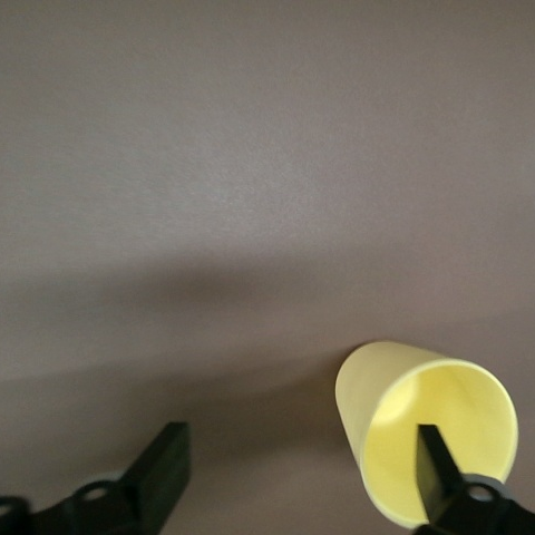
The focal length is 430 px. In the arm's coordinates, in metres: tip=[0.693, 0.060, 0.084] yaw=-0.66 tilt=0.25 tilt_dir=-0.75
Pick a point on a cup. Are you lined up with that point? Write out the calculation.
Cup: at (394, 429)
Spot straight below the gripper: (275, 361)
Gap right in the picture ≈ 0.071 m
Gap up in the picture ≈ -0.047 m
Picture right, in the arm's axes = (cos(yaw), sin(yaw)) = (cos(-0.66), sin(-0.66)) = (0.790, -0.613)
Picture up, in the arm's axes = (-sin(yaw), cos(yaw)) = (0.613, 0.790)
Move = gap right · picture right + gap up · picture up = 0.071 · (0.790, -0.613) + (-0.047) · (0.613, 0.790) = (0.027, -0.081) m
Target = tip + move = (0.693, 0.060) + (0.027, -0.081) = (0.720, -0.021) m
Distance to move = √(0.027² + (-0.081)²) = 0.085 m
Lined up (within 0.02 m)? 0.085 ≥ 0.02, so no
